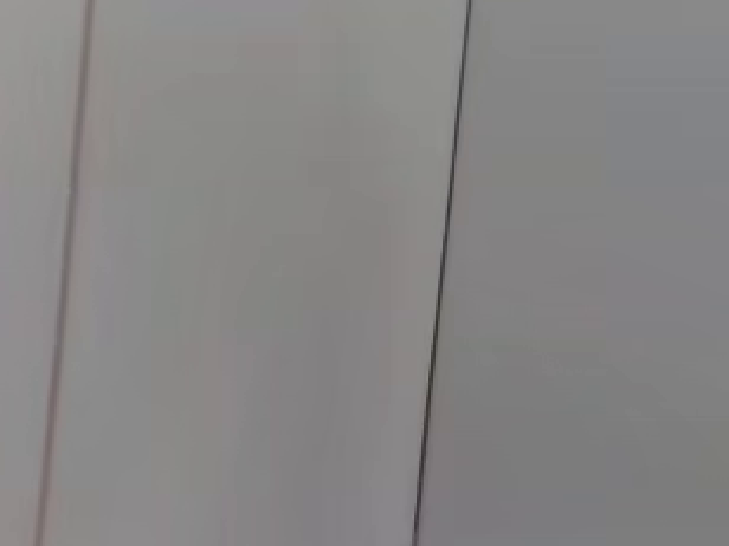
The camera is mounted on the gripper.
Operator: Does the gap between the lens and the surface at <644, 135> exceed 190 cm? (Y/N)
Robot: N
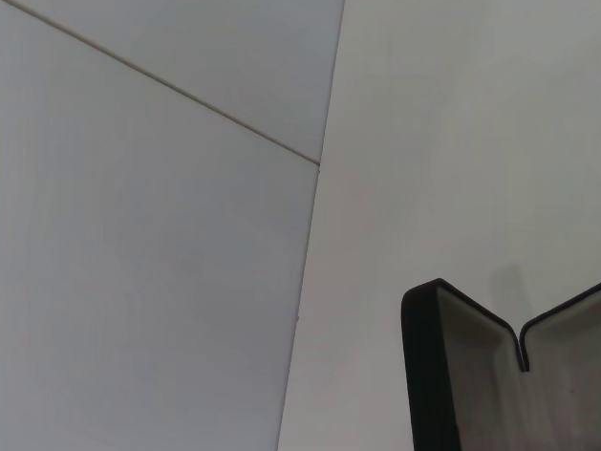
Operator: Does the gap between the lens and the surface at <356, 24> exceed 41 cm? (Y/N)
Robot: Y
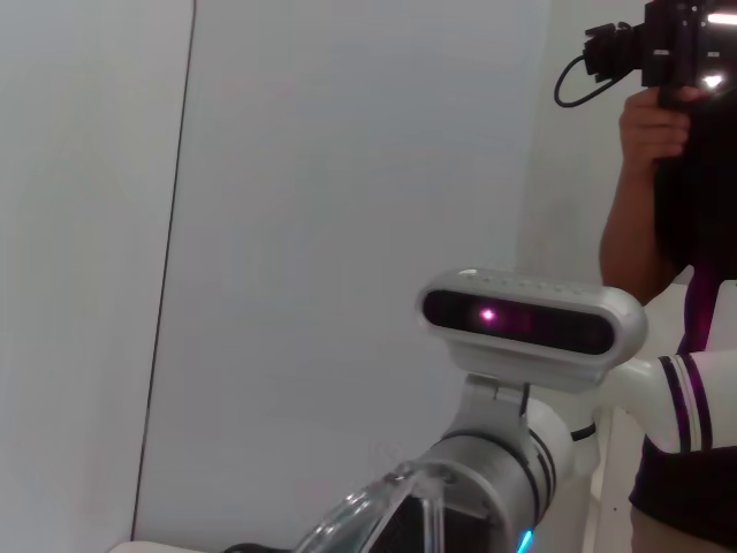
Operator: Does the gap between the lens and the surface at <670, 131> exceed 100 cm? (Y/N)
Robot: N
